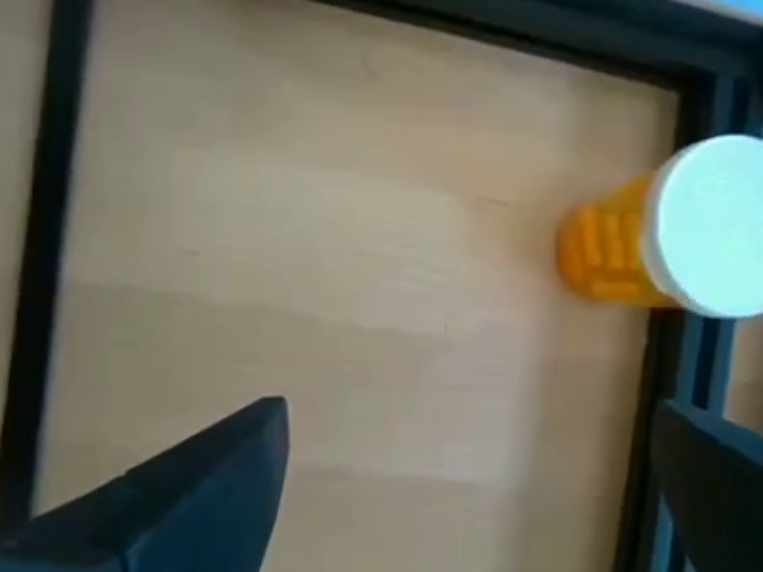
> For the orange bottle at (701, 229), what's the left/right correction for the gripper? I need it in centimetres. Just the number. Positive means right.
6.0
